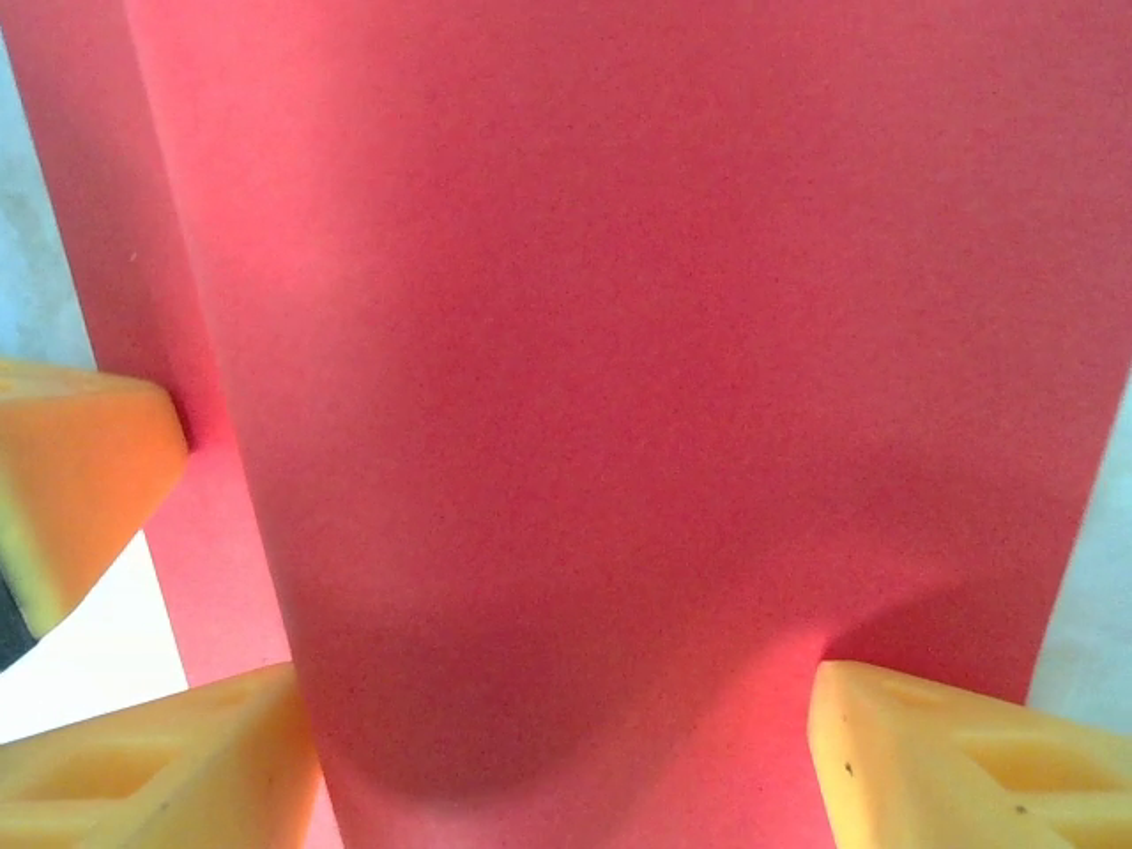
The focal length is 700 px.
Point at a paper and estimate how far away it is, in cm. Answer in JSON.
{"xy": [619, 354], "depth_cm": 7.6}
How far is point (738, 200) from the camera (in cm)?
7.0
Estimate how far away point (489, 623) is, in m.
0.085
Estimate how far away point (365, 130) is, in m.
0.067
